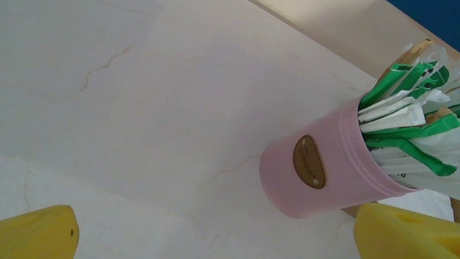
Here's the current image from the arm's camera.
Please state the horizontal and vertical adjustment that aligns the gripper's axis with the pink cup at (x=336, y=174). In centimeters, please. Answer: The sideways and vertical offset from the gripper's axis to the pink cup at (x=336, y=174) is 12.0 cm right and 11.8 cm down.
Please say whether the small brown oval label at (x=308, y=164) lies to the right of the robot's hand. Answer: Yes
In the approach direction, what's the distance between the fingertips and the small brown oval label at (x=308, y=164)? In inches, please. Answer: To be level with the small brown oval label at (x=308, y=164), the gripper must still advance 7.7 in.
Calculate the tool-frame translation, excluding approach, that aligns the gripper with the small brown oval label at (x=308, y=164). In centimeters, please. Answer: The sideways and vertical offset from the gripper's axis to the small brown oval label at (x=308, y=164) is 10.0 cm right and 12.5 cm down.
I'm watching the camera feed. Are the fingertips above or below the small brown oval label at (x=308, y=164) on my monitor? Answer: The fingertips appear below the small brown oval label at (x=308, y=164) in the 2D image.
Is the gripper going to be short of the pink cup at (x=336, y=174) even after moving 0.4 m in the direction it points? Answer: No
